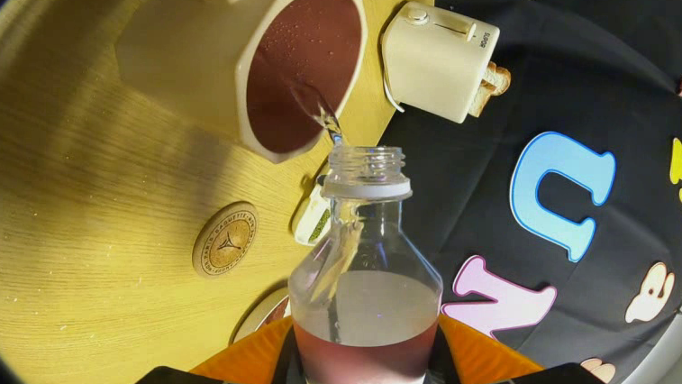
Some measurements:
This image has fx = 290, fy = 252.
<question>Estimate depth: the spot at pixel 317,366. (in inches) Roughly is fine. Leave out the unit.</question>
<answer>4</answer>
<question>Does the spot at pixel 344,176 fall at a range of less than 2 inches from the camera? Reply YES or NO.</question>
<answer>NO</answer>
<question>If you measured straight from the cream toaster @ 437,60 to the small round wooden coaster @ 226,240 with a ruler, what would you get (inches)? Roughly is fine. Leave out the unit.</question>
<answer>14</answer>
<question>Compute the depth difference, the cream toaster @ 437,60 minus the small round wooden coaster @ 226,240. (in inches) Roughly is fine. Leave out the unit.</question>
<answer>2</answer>
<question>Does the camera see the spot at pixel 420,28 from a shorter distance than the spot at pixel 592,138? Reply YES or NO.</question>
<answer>YES</answer>
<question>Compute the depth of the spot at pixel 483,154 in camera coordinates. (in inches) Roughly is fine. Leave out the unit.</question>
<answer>25</answer>
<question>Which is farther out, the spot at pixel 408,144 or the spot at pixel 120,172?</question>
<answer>spot at pixel 408,144</answer>
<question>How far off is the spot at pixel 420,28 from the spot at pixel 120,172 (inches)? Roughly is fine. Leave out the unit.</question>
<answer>15</answer>
